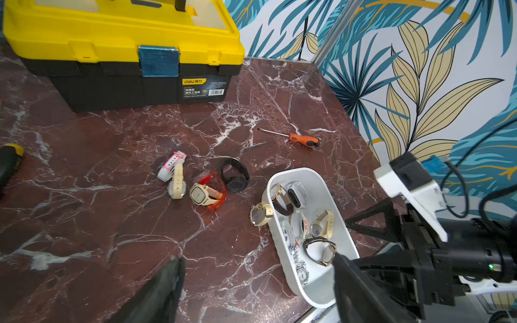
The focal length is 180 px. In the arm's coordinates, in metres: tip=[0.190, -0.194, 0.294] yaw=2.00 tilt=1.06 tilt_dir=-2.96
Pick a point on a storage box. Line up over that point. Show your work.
Storage box: at (296, 171)
Where the gripper would land: (193, 273)
Error right in the picture ~ 0.196 m
Error up in the picture ~ 0.196 m
Picture right, in the arm's axes = (cos(yaw), sin(yaw)) = (cos(2.00), sin(2.00)) = (-0.416, 0.909)
Picture up, in the arm's axes = (-sin(yaw), cos(yaw)) = (-0.909, -0.416)
Move = error right * picture right + error up * picture up = 0.196 * (-0.416, 0.909) + 0.196 * (-0.909, -0.416) = (-0.260, 0.097) m
Target = tip + move = (0.190, -0.194) + (-0.260, 0.097) = (-0.070, -0.097) m
Distance to move = sqrt((-0.260)**2 + 0.097**2) = 0.278 m
Already lined up (within 0.02 m)? 0.278 >= 0.02, so no
